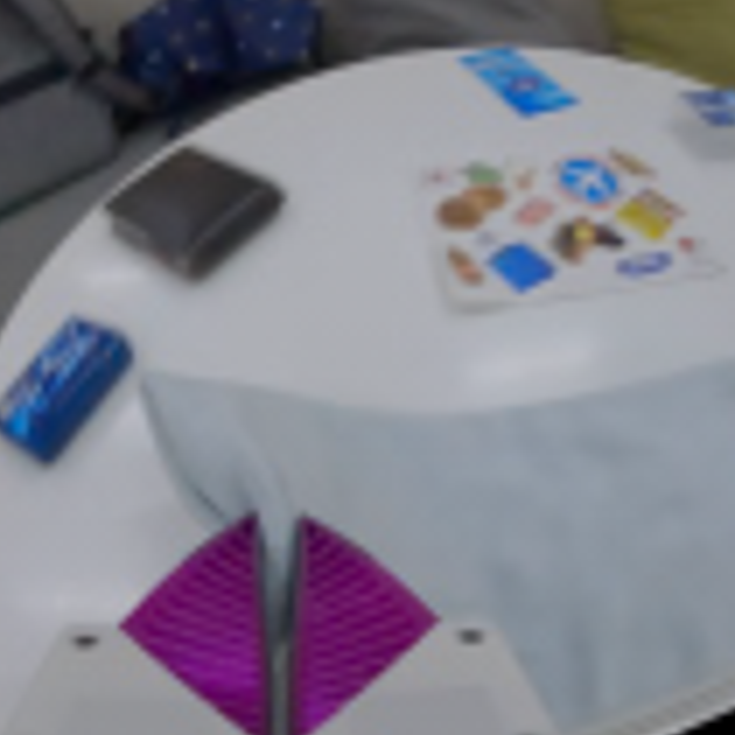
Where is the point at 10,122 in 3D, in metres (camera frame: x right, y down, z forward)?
(-0.574, -0.390, 0.815)

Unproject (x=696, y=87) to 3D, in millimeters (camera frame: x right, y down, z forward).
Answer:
(369, -283, 541)

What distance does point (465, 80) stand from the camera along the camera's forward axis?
1.828 feet

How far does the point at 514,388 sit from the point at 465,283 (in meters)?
0.086

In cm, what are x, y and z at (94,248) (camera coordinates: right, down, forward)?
(-21.2, -9.1, 43.9)

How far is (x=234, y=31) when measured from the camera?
36.86 inches

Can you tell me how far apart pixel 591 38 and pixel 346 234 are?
99.8 cm

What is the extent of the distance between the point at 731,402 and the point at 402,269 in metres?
0.234

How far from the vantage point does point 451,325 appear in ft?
1.244

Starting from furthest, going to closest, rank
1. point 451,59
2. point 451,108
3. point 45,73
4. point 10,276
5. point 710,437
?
point 45,73, point 10,276, point 451,59, point 451,108, point 710,437

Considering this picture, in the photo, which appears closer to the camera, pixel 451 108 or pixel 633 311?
pixel 633 311

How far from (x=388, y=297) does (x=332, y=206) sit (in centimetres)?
10.3

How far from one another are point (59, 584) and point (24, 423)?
0.323 ft

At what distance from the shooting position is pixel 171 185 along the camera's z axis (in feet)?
1.445

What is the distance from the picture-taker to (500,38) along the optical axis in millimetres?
921

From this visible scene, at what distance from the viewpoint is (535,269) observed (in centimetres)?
40.4

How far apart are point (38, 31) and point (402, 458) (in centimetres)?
93.6

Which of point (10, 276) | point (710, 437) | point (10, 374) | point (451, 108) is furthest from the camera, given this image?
point (10, 276)

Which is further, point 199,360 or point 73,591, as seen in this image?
point 199,360

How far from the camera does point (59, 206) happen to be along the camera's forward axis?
85.5 cm

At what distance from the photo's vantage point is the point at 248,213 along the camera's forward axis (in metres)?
0.421

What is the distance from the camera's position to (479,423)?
32.7 cm

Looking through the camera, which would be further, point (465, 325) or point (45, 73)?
point (45, 73)
